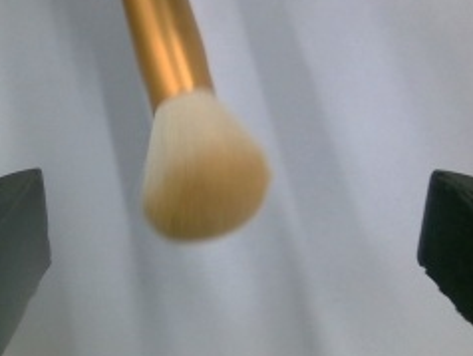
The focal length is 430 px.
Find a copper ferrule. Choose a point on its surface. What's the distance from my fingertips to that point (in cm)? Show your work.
Where the fingertips would meet: pixel (227, 185), depth: about 11.2 cm
Copper ferrule: pixel (157, 8), depth: about 10.9 cm
Forward = object depth - fingertip depth = 10.9 - 11.2 = -0.3 cm
Right of the fingertips: about -1.8 cm
Down from the fingertips: about -4.5 cm
Straight-line distance = sqrt(forward^2 + right^2 + down^2) = sqrt((-0.3)^2 + (-1.8)^2 + (-4.5)^2) = 4.9 cm
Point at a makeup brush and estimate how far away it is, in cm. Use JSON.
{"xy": [207, 174], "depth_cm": 9.4}
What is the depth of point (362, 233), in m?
0.17
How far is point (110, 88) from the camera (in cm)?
19.4
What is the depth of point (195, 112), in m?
0.10
